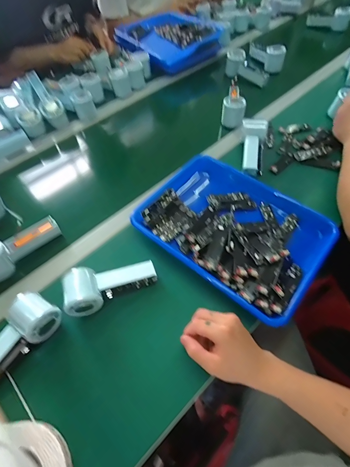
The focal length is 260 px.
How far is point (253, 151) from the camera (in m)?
0.600
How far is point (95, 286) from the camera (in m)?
0.419
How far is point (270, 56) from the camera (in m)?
0.853
